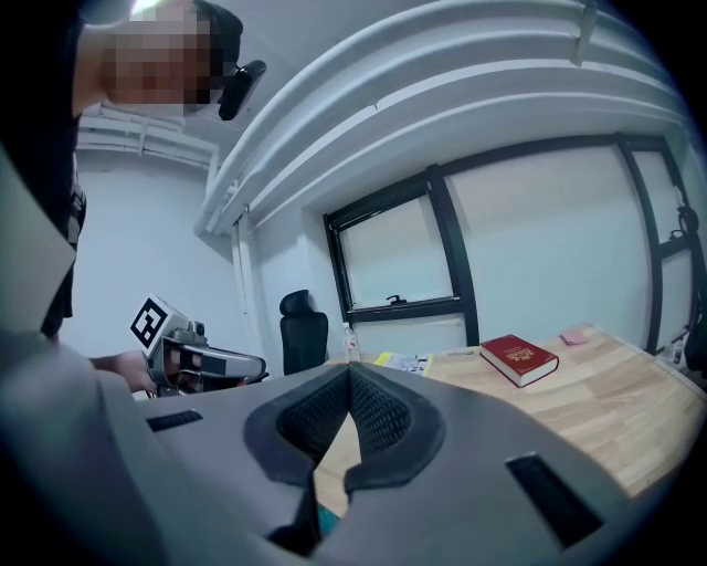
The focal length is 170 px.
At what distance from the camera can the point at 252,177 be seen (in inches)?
38.69

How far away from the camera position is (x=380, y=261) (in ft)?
4.165

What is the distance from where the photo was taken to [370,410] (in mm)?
78

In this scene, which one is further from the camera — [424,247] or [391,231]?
[391,231]

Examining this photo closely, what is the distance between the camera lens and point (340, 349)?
1300 millimetres

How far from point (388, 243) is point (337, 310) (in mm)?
667

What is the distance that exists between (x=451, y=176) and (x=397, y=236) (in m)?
0.577

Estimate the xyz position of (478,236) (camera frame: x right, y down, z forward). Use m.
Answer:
(0.820, -0.283, 0.885)

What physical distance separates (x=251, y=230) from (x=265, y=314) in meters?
0.901

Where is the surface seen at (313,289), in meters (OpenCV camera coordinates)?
(-0.267, 0.062, 1.191)

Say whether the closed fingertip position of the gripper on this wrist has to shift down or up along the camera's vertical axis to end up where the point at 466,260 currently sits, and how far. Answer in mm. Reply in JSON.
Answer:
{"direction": "up", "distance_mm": 173}

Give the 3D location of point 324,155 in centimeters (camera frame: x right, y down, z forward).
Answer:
(-17.5, -85.3, 97.1)

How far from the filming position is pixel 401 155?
0.821 meters

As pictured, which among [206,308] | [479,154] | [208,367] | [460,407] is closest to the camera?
[460,407]

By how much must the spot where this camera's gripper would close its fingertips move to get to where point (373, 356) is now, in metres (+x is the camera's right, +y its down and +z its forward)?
(0.141, 0.370, 0.765)

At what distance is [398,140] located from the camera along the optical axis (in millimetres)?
784

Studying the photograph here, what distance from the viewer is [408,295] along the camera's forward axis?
3.853ft

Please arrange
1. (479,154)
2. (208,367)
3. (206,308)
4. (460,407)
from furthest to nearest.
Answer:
(206,308), (479,154), (208,367), (460,407)

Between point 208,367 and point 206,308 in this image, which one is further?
point 206,308

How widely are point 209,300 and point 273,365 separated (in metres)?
0.868

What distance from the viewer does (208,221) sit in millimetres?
1258

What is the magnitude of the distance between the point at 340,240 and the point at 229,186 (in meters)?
0.987

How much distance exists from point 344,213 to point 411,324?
3.399ft

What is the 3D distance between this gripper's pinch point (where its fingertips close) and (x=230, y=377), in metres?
0.157

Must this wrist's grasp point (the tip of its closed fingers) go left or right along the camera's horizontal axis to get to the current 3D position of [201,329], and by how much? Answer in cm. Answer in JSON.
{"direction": "left", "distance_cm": 22.0}

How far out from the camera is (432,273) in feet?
3.511

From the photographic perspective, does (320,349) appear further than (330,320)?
No
